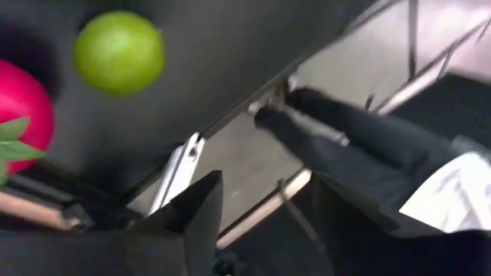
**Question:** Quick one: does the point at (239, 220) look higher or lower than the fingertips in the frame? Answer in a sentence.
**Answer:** In the frame, the point at (239, 220) appears lower than the fingertips.

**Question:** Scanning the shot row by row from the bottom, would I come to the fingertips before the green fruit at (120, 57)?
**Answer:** Yes.

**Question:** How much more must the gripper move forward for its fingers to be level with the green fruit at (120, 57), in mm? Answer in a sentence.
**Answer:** The gripper's remaining advance to be level with the green fruit at (120, 57) is 49mm.

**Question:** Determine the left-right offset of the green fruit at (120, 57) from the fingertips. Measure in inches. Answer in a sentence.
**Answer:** To line the gripper up with the green fruit at (120, 57), it needs to move 3.2in left.

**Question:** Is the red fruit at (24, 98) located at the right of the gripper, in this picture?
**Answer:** no

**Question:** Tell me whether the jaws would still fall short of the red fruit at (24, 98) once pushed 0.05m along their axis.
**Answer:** no

